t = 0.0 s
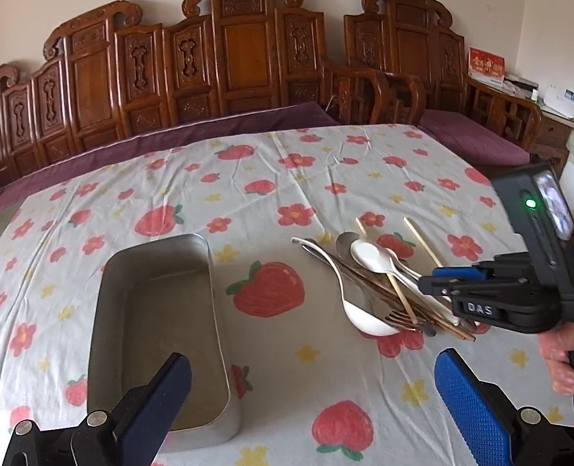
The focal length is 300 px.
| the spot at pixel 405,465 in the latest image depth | 17.1cm |
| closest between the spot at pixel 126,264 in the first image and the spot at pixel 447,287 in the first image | the spot at pixel 447,287 in the first image |
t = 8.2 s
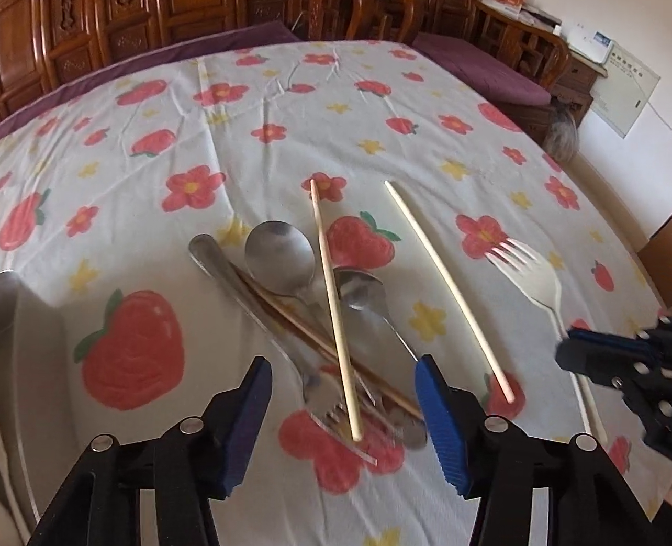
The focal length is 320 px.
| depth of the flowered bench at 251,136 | 28.7cm |
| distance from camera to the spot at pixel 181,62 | 40.3cm |
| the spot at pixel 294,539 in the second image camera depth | 12.1cm |
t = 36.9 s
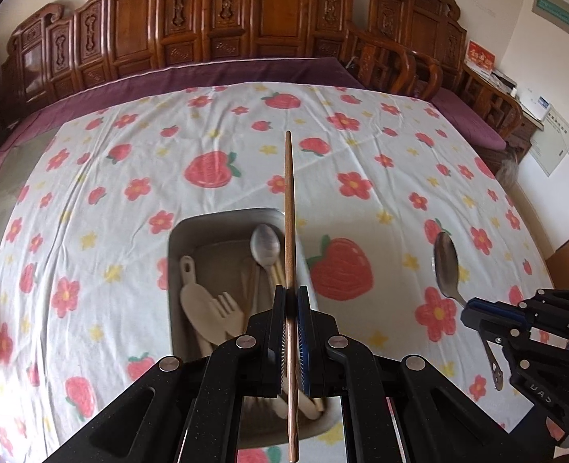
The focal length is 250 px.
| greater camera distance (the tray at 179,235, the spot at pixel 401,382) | the tray at 179,235 |
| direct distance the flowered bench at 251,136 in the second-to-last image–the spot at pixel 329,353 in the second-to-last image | 22.4cm |
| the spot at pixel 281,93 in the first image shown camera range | 124.3cm |
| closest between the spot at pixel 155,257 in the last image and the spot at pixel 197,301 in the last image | the spot at pixel 197,301 in the last image |
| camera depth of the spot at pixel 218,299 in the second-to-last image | 19.1cm |
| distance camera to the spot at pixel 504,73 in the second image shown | 81.2cm |
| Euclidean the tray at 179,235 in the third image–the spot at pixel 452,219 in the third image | 39.4cm |
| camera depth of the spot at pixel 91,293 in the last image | 22.4cm |
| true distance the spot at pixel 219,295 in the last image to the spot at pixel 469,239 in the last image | 37.6cm |
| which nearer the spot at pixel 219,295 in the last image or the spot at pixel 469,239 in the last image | the spot at pixel 219,295 in the last image |
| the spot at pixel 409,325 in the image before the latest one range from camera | 19.5cm |
